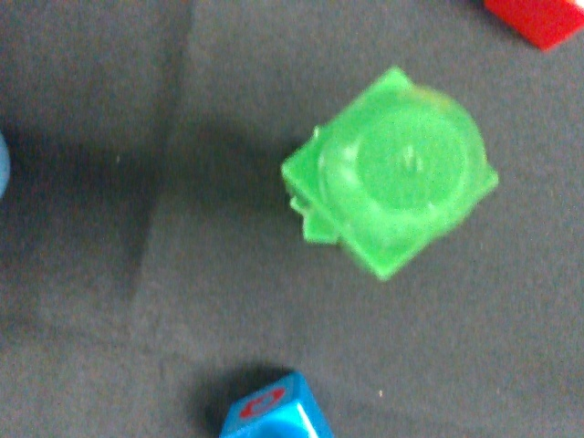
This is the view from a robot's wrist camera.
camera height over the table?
222mm
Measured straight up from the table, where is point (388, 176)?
132mm
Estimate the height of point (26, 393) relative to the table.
0mm
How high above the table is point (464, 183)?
132mm
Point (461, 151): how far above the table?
133mm
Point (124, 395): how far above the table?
0mm
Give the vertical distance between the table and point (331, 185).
126mm
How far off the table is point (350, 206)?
127mm
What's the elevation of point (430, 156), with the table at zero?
133mm
